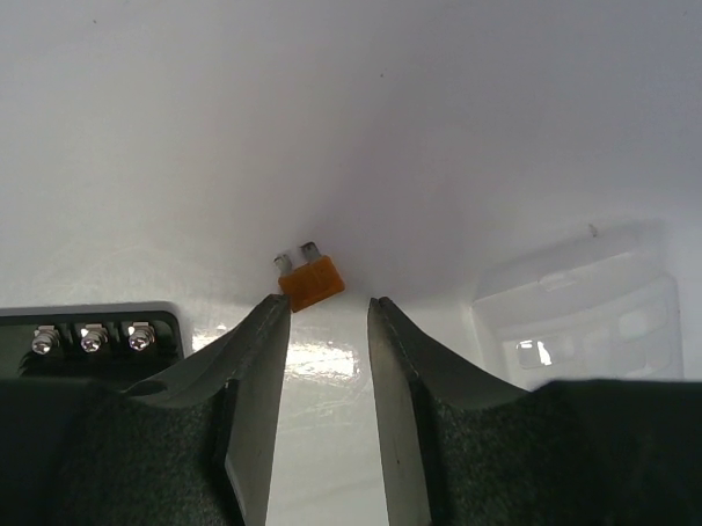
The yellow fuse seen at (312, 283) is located 0.8 centimeters from the end effector's fingertips.
